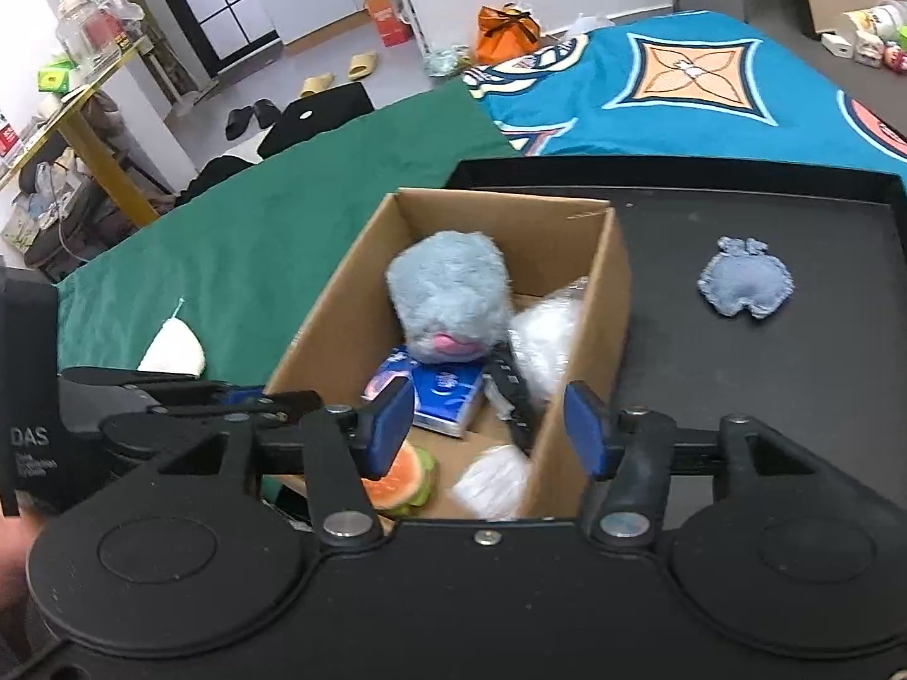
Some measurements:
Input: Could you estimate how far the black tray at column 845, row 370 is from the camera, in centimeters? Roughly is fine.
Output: about 24 cm
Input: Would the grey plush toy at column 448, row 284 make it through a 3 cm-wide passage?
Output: no
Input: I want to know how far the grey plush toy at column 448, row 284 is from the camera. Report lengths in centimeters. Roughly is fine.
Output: about 27 cm
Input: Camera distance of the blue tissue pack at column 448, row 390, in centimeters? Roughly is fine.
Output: about 28 cm
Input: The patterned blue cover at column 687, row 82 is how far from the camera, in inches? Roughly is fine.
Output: about 19 in
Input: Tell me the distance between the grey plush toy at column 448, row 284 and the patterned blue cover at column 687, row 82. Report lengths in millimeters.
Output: about 392 mm
